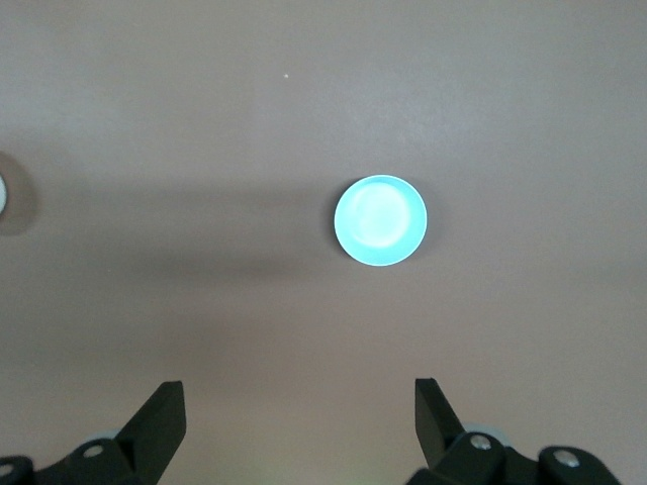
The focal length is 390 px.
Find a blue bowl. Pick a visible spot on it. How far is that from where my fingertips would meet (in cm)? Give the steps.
Where the fingertips would meet: pixel (300, 386), depth ≈ 16.4 cm
Blue bowl: pixel (381, 221), depth ≈ 54.1 cm
Forward = object depth − fingertip depth = 54.1 − 16.4 = 37.7 cm
Right of the fingertips ≈ 8.7 cm
Down from the fingertips ≈ -9.1 cm
Straight-line distance = √(forward² + right² + down²) = √(37.7² + 8.7² + (-9.1)²) = 39.7 cm
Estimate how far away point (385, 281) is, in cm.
56.6
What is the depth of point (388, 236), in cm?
54.5
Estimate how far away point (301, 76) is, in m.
0.502
